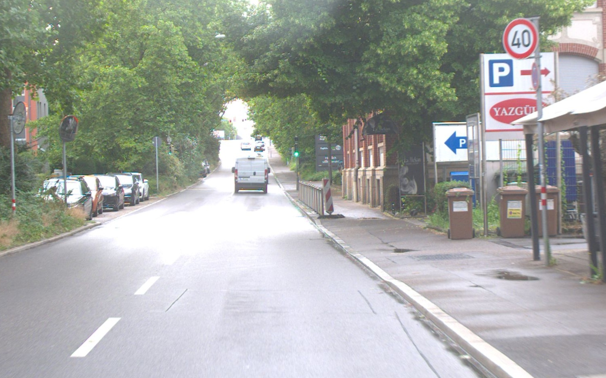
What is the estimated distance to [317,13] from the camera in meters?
39.5

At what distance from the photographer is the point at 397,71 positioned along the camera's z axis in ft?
125

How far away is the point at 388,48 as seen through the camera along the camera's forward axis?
38.5m

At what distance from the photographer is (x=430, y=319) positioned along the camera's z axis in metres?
14.5

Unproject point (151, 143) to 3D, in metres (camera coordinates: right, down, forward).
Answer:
(-8.25, -2.44, 75.37)

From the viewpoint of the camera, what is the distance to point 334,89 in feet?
134

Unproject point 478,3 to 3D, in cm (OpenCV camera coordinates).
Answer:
(483, -507, 3828)

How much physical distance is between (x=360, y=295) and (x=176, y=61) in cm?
5890

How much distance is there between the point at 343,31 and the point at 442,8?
2.87 metres

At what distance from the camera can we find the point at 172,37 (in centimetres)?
7459

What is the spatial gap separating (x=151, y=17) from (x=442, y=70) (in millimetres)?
42023

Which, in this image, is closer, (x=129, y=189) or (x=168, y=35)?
(x=129, y=189)

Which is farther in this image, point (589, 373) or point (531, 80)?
point (531, 80)

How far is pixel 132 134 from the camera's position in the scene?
2993 inches

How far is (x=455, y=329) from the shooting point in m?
13.2

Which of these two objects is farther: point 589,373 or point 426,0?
point 426,0

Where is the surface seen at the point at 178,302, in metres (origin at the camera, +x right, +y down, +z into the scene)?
(-1.45, 1.31, 16.06)

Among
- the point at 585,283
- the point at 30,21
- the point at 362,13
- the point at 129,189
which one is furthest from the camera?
the point at 129,189

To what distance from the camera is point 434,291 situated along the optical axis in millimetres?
17074

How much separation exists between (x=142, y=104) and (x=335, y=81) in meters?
36.3

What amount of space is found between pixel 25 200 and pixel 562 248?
566 inches

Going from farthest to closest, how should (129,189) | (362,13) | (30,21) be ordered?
(129,189)
(362,13)
(30,21)

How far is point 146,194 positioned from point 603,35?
2417cm
